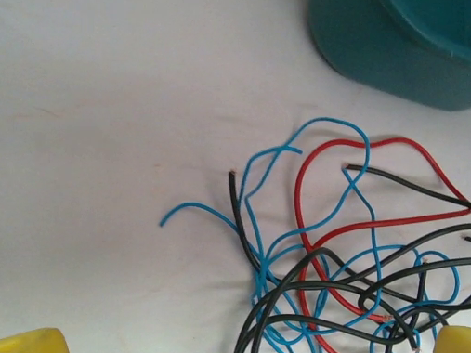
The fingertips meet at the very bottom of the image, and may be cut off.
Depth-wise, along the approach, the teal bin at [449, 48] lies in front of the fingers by 10.7 cm.
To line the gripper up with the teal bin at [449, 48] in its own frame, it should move 8.9 cm right and 6.7 cm up.
